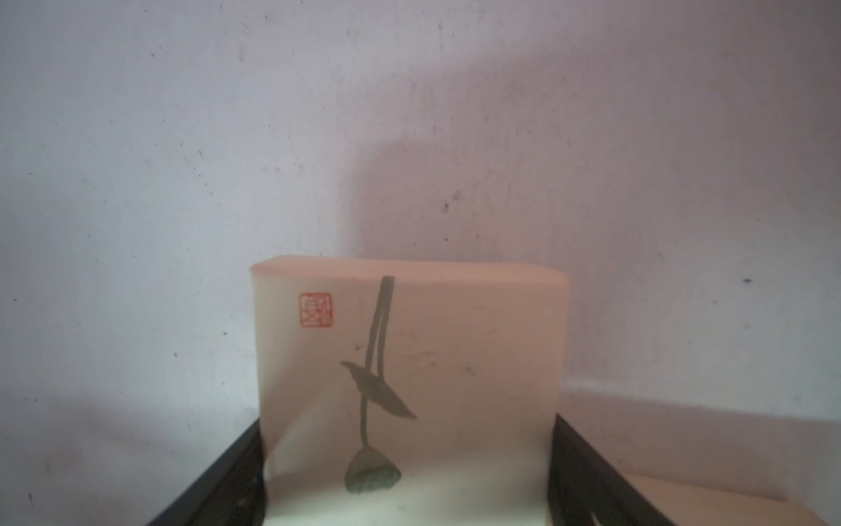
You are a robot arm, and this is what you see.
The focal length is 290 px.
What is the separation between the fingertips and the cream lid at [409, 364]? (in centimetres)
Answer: 3.6
